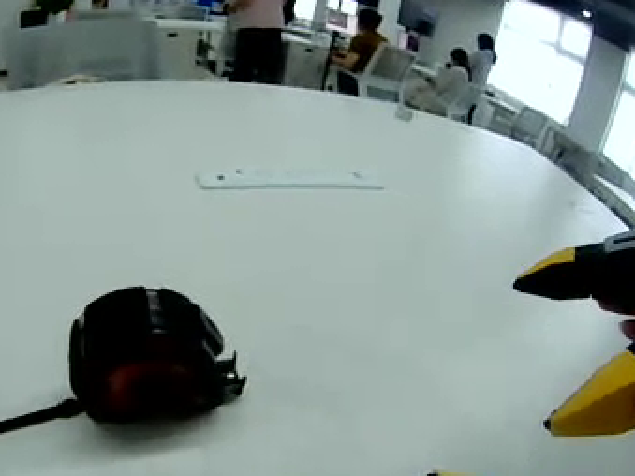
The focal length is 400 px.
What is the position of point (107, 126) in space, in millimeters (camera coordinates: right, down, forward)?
(-331, -194, 570)

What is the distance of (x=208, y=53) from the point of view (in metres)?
3.32

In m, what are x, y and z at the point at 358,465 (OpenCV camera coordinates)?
(0.035, 0.146, 0.231)

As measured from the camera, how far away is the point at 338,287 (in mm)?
378

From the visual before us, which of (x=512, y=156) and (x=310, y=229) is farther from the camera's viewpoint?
(x=512, y=156)

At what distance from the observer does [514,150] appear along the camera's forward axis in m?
1.39

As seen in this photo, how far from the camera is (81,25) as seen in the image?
80.5 cm

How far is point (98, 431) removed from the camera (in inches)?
7.54

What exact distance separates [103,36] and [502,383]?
111.4 centimetres

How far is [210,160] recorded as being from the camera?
0.54 meters

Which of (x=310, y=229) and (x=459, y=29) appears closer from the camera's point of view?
(x=310, y=229)

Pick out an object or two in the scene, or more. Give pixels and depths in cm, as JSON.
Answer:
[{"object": "tape measure", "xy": [147, 357], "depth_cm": 17.6}]

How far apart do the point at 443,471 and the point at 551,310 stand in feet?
1.15

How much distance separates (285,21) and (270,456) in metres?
3.46

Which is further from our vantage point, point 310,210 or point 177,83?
point 177,83

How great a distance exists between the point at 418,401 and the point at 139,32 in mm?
1083

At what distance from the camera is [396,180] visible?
66.4 centimetres

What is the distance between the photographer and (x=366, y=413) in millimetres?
268
